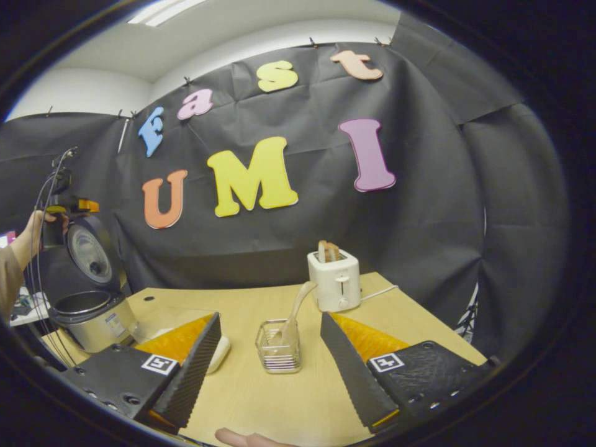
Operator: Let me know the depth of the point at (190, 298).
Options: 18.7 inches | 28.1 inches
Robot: 28.1 inches
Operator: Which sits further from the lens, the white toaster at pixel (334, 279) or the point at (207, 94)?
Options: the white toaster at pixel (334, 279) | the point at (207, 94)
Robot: the point at (207, 94)
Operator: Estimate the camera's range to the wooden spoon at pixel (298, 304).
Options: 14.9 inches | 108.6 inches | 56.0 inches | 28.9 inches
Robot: 14.9 inches
